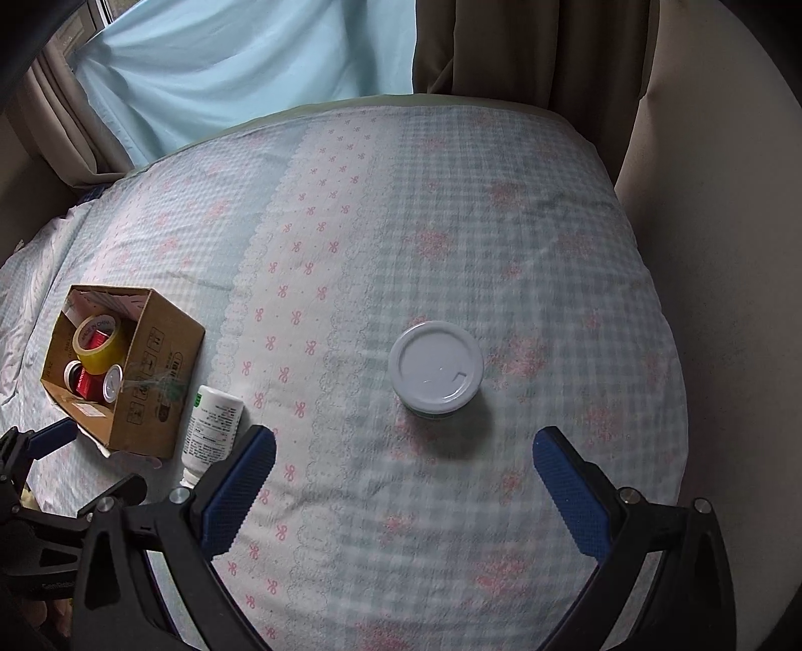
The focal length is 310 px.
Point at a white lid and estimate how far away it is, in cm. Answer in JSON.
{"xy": [435, 360], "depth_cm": 22.0}
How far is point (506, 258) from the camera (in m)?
0.301
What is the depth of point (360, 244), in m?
0.332
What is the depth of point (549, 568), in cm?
18.4
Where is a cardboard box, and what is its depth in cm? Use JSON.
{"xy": [157, 412], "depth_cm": 24.5}
